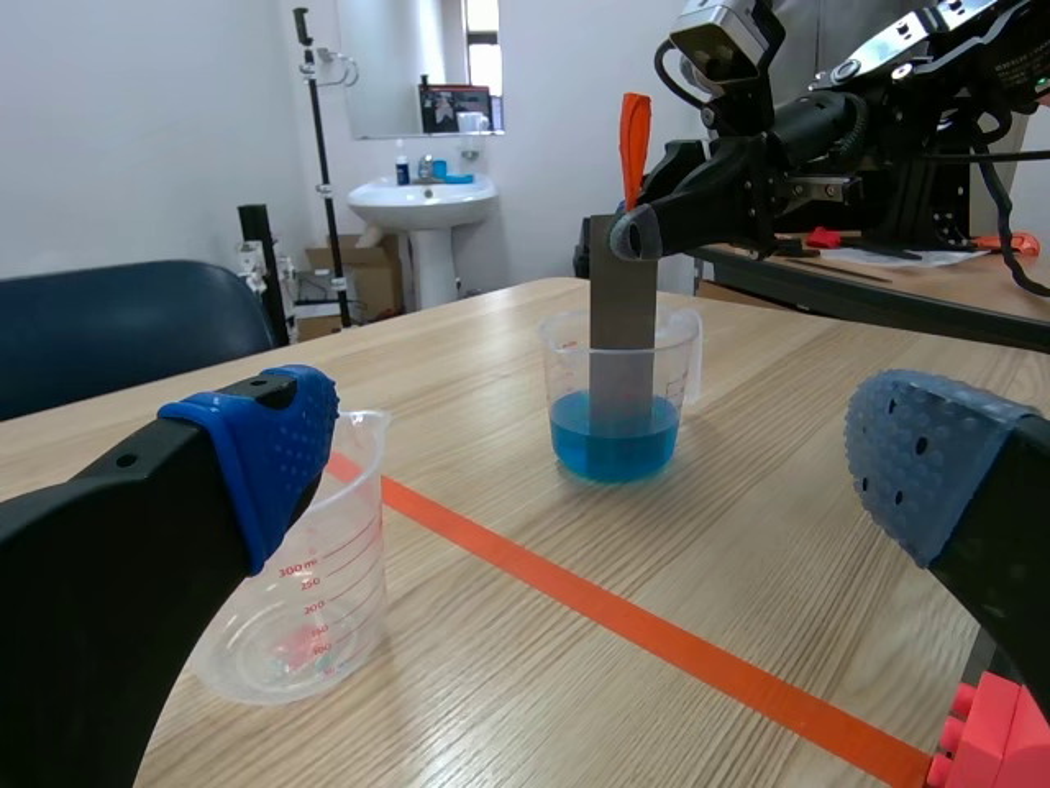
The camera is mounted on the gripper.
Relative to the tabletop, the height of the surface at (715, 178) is 6.7 inches.
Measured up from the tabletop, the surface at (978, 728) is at 1.5 inches.
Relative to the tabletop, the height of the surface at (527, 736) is 0.0 inches.
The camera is 7.5 inches above the tabletop.
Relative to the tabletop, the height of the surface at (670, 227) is 5.8 inches.
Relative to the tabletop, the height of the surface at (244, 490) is 5.8 inches.
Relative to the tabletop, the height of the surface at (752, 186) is 6.5 inches.
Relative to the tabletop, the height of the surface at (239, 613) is 2.1 inches.
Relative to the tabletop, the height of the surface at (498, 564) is 0.0 inches.
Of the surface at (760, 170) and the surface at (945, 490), the surface at (760, 170) is higher.
